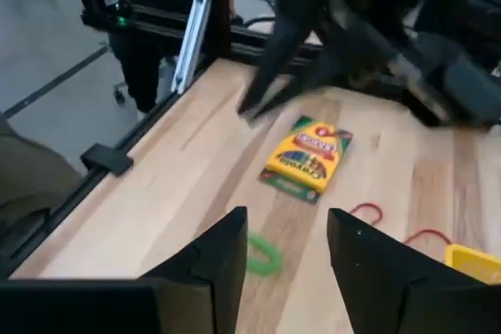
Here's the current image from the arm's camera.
From the point of view of a person staring straight into this camera, is the yellow basket located at (x=481, y=265) toward their right or left? -> left
If this photo were placed immediately to the right of another photo, would the yellow basket located at (x=481, y=265) be closer to the join than to this photo's outer edge? -> no
